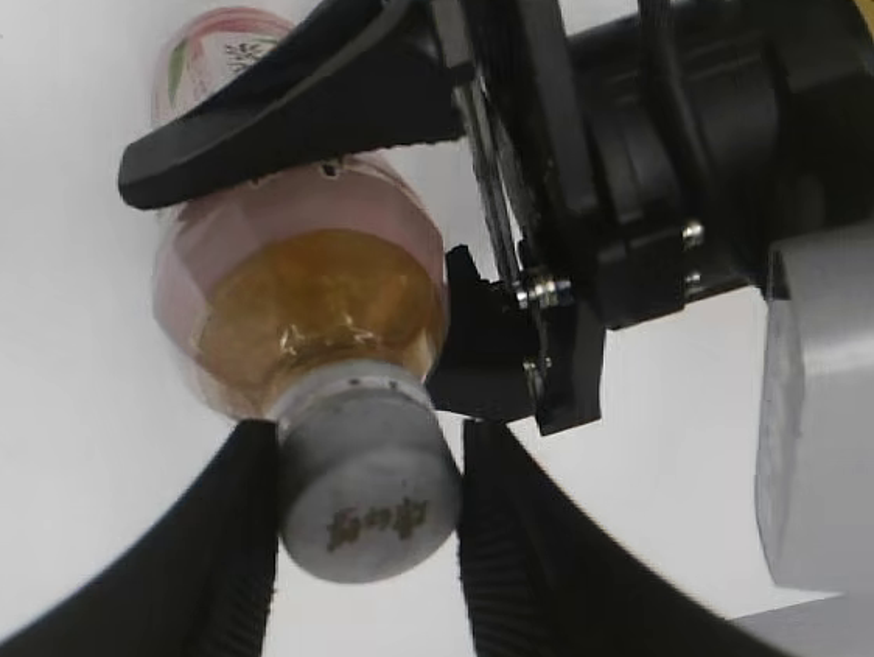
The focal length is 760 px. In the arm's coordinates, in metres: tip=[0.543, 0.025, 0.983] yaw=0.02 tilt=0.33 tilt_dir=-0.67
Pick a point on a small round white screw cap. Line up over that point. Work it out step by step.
Small round white screw cap: at (363, 500)
Where the gripper would land: (372, 482)
Offset right in the picture ≈ -0.004 m
Offset up in the picture ≈ 0.008 m (measured in the arm's xy plane; from this camera angle, the point appears below the landing spot)
Picture right, in the arm's axes = (cos(yaw), sin(yaw)) = (cos(0.02), sin(0.02)) = (1.000, 0.020)
Picture up, in the arm's axes = (-sin(yaw), cos(yaw)) = (-0.020, 1.000)
Move = offset right × picture right + offset up × picture up = -0.004 × (1.000, 0.020) + 0.008 × (-0.020, 1.000) = (-0.004, 0.008) m
Goal = tip + move = (0.543, 0.025) + (-0.004, 0.008) = (0.539, 0.033) m
Length of the move = √((-0.004)² + 0.008²) = 0.009 m
Lined up to begin with (within 0.02 m)? 0.009 < 0.02, so yes
